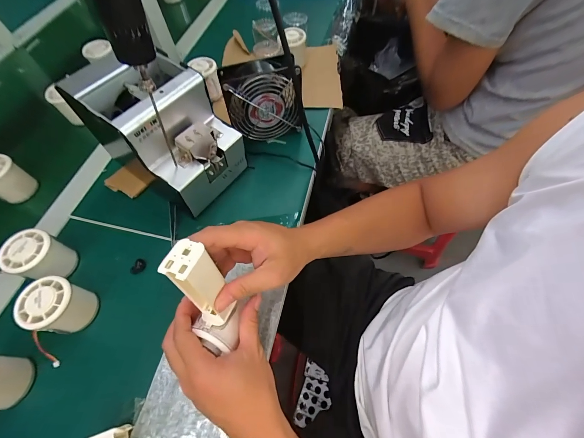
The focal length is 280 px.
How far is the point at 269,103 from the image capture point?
43.1 centimetres

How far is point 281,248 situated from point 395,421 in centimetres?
23.2

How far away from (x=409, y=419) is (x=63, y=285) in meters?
0.410

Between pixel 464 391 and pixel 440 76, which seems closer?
pixel 464 391

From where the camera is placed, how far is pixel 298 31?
563 mm

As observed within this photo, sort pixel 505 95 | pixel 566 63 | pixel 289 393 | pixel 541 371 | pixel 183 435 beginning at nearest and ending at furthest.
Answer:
pixel 541 371 < pixel 183 435 < pixel 566 63 < pixel 505 95 < pixel 289 393

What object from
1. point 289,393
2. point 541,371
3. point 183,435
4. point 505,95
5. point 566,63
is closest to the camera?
point 541,371

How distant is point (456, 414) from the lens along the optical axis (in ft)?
0.825

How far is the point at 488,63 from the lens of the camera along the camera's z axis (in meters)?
0.493

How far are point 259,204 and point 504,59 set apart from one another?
1.585 feet

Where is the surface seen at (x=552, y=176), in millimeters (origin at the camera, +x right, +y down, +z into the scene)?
(196, -32, 209)

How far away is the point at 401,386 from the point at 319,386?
29.9cm

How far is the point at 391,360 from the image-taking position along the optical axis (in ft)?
1.106

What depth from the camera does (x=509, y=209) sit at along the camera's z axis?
0.242 meters

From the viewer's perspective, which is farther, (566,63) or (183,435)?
(566,63)

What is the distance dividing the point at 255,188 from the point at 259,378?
0.927 feet

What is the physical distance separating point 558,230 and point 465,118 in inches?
19.26

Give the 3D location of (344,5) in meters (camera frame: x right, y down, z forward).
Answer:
(0.142, -0.587, 0.761)

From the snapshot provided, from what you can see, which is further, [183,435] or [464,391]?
[183,435]

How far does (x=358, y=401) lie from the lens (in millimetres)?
378

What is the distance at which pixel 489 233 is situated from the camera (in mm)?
262

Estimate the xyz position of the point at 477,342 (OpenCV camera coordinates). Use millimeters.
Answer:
(167, 111, 251)

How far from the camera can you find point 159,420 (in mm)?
298
